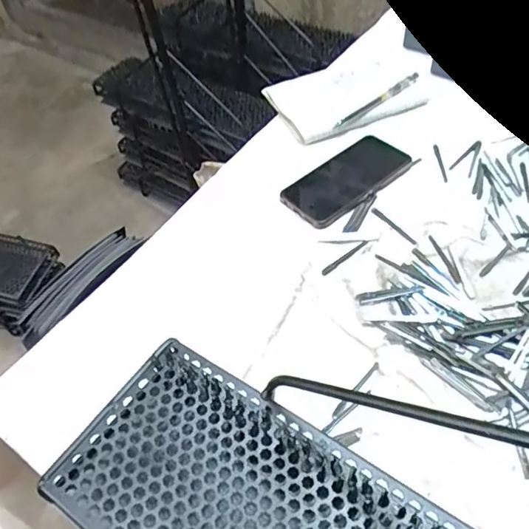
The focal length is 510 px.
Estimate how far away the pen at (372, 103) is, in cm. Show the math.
Edge pixels: (335, 128), (418, 73)
Actual size across the view ≈ 14.1 cm
Apparent size = √((418 - 335)² + (128 - 73)²) = 100 px
Depth = focal length · actual size / apparent size = 510 · 14.1 / 100 = 71.9 cm
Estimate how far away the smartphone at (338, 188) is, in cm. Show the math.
Edge pixels: (297, 214), (395, 147)
Actual size across the view ≈ 14.7 cm
Apparent size = √((395 - 297)² + (214 - 147)²) = 119 px
Depth = focal length · actual size / apparent size = 510 · 14.7 / 119 = 63.0 cm
